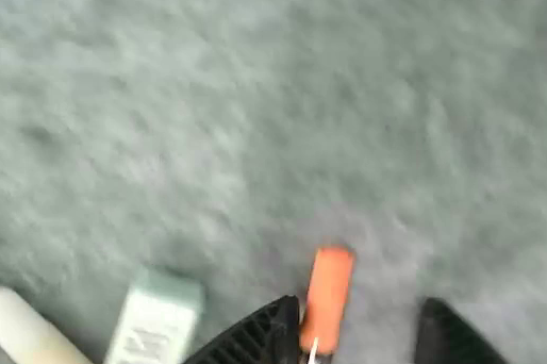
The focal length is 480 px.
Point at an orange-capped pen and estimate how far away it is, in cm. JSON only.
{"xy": [329, 293], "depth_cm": 11.9}
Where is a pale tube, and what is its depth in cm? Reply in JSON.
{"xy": [44, 352], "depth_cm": 12.4}
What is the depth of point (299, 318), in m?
0.12
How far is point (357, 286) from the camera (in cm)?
12.5
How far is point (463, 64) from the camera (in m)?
0.10
